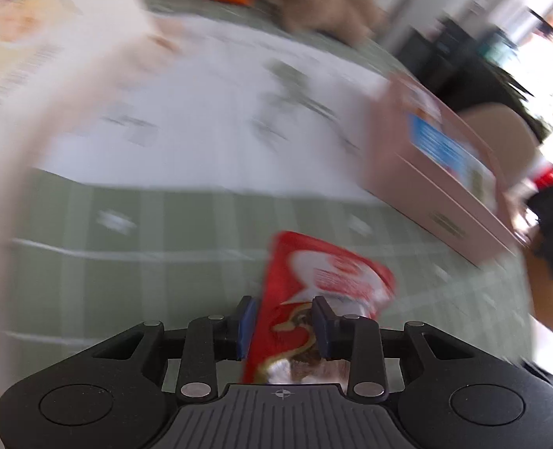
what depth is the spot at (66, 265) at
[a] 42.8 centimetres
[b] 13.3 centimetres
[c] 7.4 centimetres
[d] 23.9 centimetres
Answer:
[b] 13.3 centimetres
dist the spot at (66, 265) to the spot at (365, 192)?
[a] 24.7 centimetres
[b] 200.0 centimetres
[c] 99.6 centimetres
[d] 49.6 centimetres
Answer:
[a] 24.7 centimetres
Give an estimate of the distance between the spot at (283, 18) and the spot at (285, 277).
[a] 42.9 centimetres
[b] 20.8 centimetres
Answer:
[a] 42.9 centimetres
